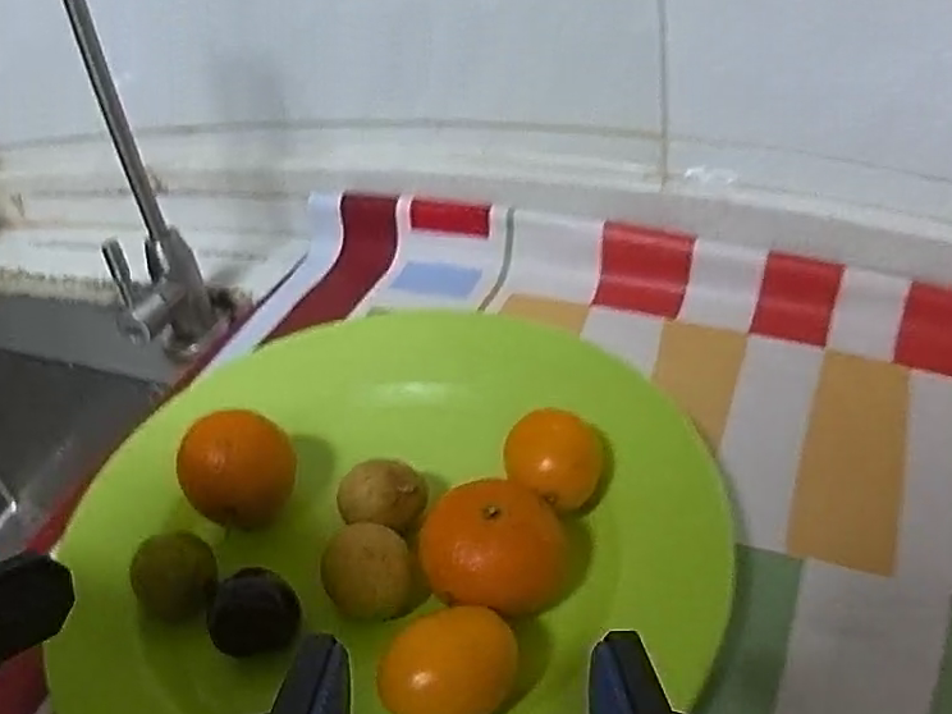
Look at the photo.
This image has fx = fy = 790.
Which side of the green fruit @ (175, 564) is the yellow-green fruit @ (367, 564) on, right or left? Answer: right
From the camera's view, does putting your hand on the right side of the green fruit @ (175, 564) and pushing move the green fruit @ (175, 564) toward the yellow-green fruit @ (367, 564)? Answer: no
Suppose you tipped the photo onto its side so its top edge faced right. Which of the green fruit @ (175, 564) or the tap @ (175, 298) would sit nearer the left edge? Answer: the green fruit
If the lens is focused on the dark fruit @ (253, 616), should I tell the photographer to turn the focus farther or nearer to sharpen the tap? Answer: farther
